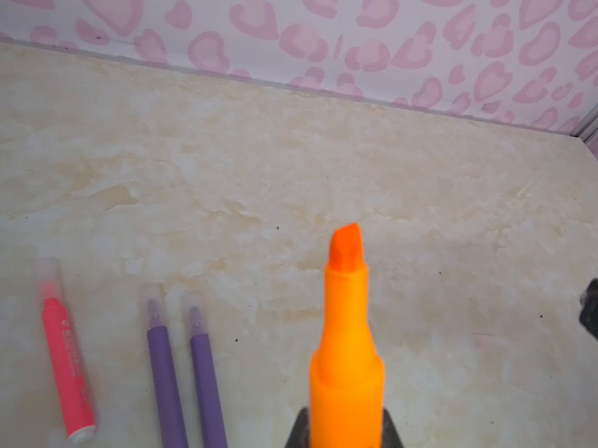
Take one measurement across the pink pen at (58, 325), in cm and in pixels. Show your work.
Physical size ~ 15.0 cm
Edge pixels: (44, 257), (83, 441)
Size in the image = sqrt((83 - 44)**2 + (441 - 257)**2) = 188 px
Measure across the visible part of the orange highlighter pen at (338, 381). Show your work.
Physical size ~ 1.4 cm
Edge pixels: (310, 381), (383, 381)
Size in the image = 383 - 310 = 73 px
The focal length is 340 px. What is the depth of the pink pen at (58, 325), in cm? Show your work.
Distance from the camera = focal length * physical size / size in the image = 340 * 15.0 / 188 = 27.1 cm
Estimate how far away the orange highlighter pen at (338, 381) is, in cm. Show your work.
Distance from the camera = focal length * physical size / size in the image = 340 * 1.4 / 73 = 6.5 cm
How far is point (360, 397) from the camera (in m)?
0.064
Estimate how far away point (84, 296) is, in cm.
28.4
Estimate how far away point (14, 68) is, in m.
0.399
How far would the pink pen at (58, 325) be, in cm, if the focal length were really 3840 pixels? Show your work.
Distance from the camera = focal length * physical size / size in the image = 3840 * 15.0 / 188 = 306.4 cm
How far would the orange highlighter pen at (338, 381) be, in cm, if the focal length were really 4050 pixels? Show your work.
Distance from the camera = focal length * physical size / size in the image = 4050 * 1.4 / 73 = 77.7 cm
